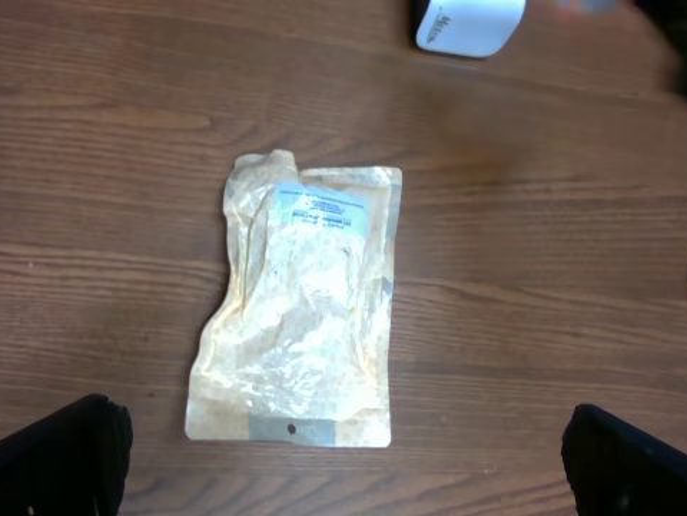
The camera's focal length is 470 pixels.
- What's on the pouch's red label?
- The label is light blue rather than red, and it has small print that's too blurry to read.
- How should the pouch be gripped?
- Pinch it gently by its flat edge with the hole, so the packaging doesn't tear.
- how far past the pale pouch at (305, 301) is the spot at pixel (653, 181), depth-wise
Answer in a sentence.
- The front-to-back separation from the pale pouch at (305, 301) back to the spot at pixel (653, 181) is 138 mm.
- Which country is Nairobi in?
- Kenya
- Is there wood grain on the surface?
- Yes, it's visible.
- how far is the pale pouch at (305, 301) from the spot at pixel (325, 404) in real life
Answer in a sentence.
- The pale pouch at (305, 301) lies at a distance from the spot at pixel (325, 404) of about 80 mm.
